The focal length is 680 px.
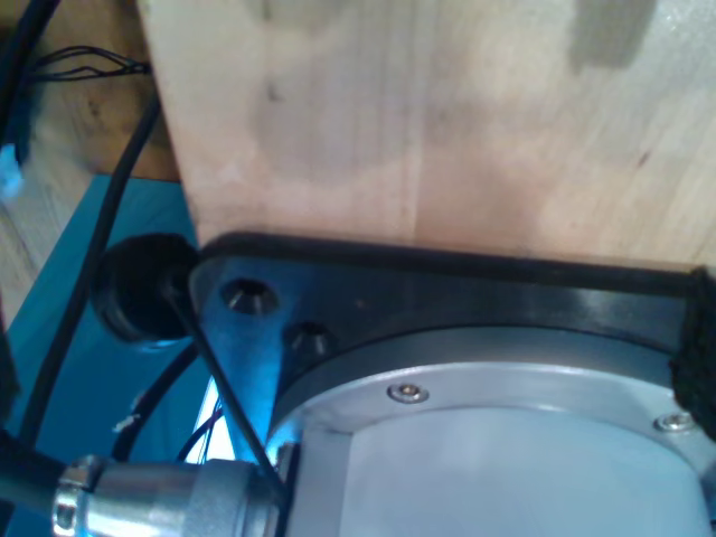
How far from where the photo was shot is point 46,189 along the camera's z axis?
1008 millimetres

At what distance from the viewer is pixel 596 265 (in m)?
0.132

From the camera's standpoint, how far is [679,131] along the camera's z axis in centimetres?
10.7

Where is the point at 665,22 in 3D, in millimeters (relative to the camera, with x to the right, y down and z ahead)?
(42, -34, 94)

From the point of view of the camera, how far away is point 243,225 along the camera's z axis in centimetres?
13.4

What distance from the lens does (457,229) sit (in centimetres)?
12.9

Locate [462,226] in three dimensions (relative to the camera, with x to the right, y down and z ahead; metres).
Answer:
(0.020, -0.009, 0.128)

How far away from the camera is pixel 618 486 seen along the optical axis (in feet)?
0.420

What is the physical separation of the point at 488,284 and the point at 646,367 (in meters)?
0.033

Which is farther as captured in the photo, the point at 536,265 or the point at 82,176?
the point at 82,176

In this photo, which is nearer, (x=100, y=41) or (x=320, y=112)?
(x=320, y=112)

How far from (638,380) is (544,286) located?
0.025 metres

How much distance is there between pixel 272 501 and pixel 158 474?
0.094 feet

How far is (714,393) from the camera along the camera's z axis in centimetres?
12.0

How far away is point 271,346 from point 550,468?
0.065 metres

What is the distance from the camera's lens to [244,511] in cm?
14.4

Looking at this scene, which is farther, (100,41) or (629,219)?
(100,41)

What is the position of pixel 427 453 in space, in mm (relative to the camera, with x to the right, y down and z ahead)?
(14, 35, 133)

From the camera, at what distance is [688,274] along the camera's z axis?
0.427 feet

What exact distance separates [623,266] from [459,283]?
32mm

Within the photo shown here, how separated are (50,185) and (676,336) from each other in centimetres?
101.2
